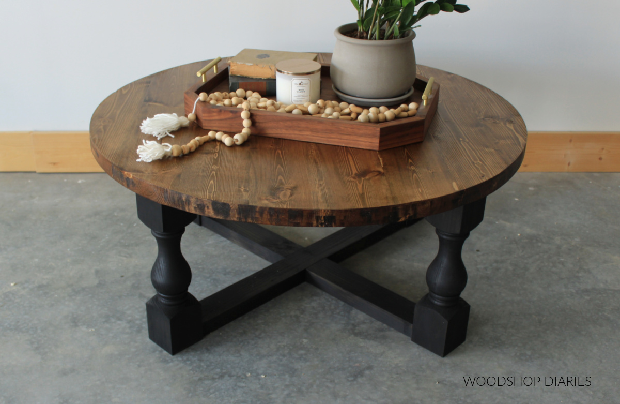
<question>real length of the dark walnut tray at (x=313, y=123)?</question>
<answer>1.7 ft</answer>
<question>Looking at this picture, how long is the planter saucer?</question>
<answer>0.6 ft</answer>
<question>The hardcover book at (x=262, y=62): how long?</question>
<answer>0.7 ft</answer>
<question>Estimate how far from the lens the gray ceramic planter is.</question>
<answer>6.3 ft</answer>
<question>Tell me how long the gray ceramic planter is, end to end.</question>
<answer>0.6 ft</answer>
<question>How far do you reckon the hardcover book at (x=262, y=62) is from the gray ceramic planter at (x=372, y=65)?</question>
<answer>0.9 ft</answer>
